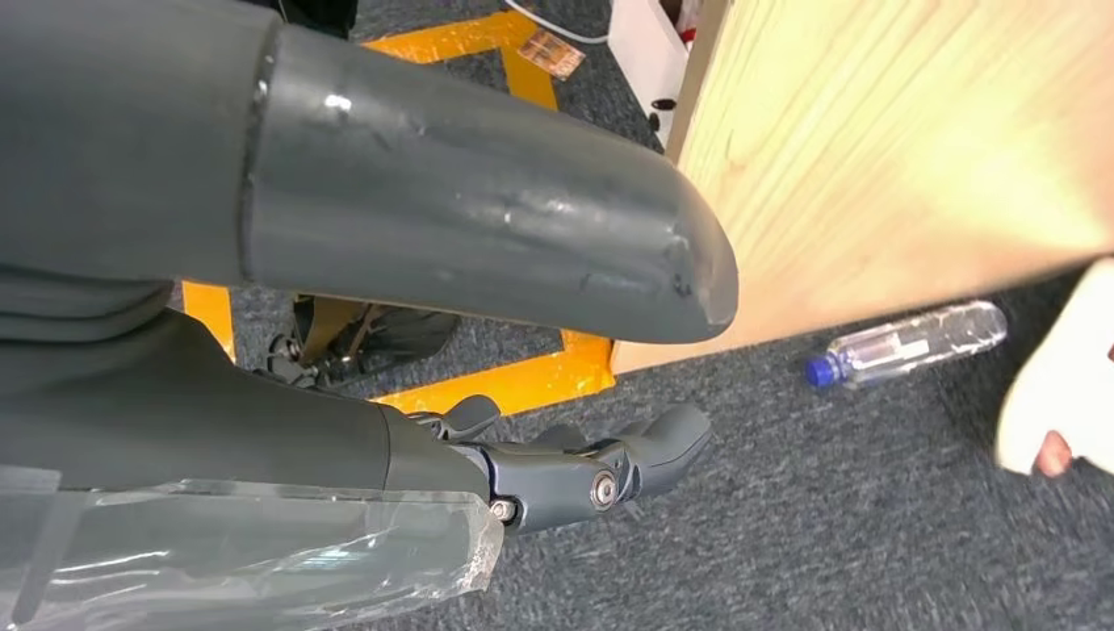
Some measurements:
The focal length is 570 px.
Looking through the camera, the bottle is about 23.9 inches away.
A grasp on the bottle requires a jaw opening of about 2.2 inches.
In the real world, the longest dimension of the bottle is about 8.9 inches.
